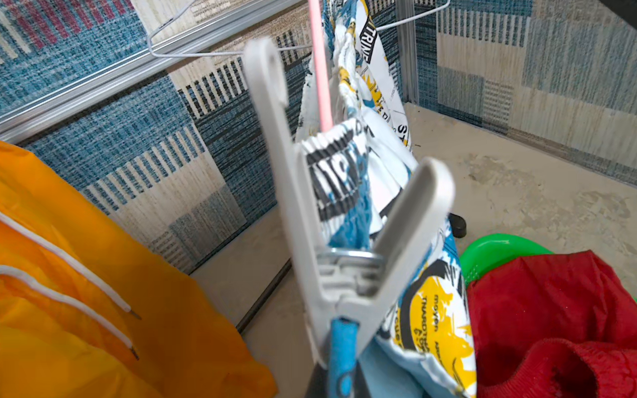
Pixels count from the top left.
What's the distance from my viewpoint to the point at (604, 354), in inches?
12.4 inches
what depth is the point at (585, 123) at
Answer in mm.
635 millimeters
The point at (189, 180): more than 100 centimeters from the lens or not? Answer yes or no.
no
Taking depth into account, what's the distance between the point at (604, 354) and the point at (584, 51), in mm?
518 millimeters
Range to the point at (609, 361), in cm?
30.8 centimeters
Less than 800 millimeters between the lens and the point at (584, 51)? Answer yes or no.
yes
